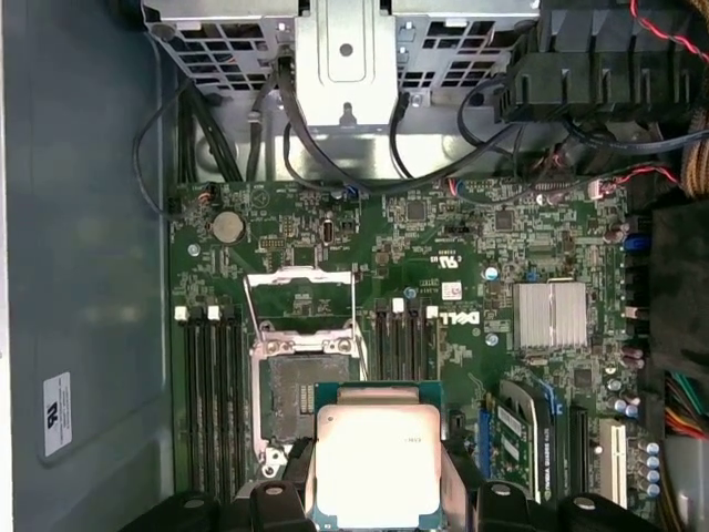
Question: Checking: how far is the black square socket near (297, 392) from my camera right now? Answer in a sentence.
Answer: The distance from the camera to the black square socket near (297, 392) comes out to 0.288 metres.

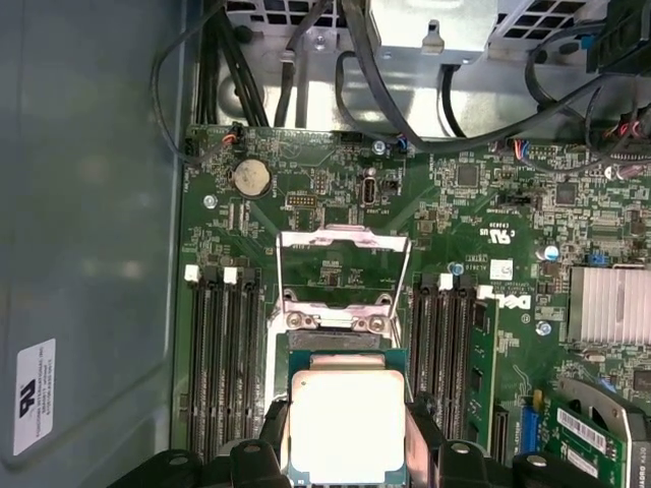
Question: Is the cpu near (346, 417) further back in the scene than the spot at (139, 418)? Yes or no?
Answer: No

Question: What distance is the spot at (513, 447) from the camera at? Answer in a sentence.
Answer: Measured from the camera, the spot at (513, 447) is 0.233 metres away.

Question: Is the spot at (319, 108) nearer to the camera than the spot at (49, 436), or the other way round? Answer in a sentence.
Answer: Comparing the spot at (49, 436) and the spot at (319, 108), the smaller distance from the camera belongs to the spot at (49, 436).

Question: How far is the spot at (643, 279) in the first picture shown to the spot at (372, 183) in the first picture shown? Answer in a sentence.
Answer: The estimated distance from the spot at (372, 183) in the first picture shown to the spot at (643, 279) in the first picture shown is 0.188 metres.

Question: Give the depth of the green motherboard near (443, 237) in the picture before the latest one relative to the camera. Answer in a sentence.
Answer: In camera coordinates, the green motherboard near (443, 237) in the picture before the latest one has a depth of 0.291 metres.

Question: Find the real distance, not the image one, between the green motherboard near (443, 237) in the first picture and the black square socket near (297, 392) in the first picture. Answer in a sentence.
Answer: The distance from the green motherboard near (443, 237) in the first picture to the black square socket near (297, 392) in the first picture is 0.140 metres.

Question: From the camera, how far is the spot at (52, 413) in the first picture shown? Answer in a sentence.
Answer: The spot at (52, 413) in the first picture shown is at a depth of 0.174 metres.

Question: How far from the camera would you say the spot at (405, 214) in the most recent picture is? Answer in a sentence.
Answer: The spot at (405, 214) in the most recent picture lies at roughly 0.232 metres from the camera.

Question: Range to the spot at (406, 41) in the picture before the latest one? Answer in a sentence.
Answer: The camera sees the spot at (406, 41) in the picture before the latest one at a depth of 0.234 metres.

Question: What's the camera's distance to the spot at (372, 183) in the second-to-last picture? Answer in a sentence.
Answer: From where the picture was taken, the spot at (372, 183) in the second-to-last picture is about 0.292 metres away.

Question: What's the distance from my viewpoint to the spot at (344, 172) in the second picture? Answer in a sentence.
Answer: The spot at (344, 172) in the second picture is at a depth of 0.232 metres.

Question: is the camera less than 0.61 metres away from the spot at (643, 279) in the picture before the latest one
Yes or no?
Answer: Yes

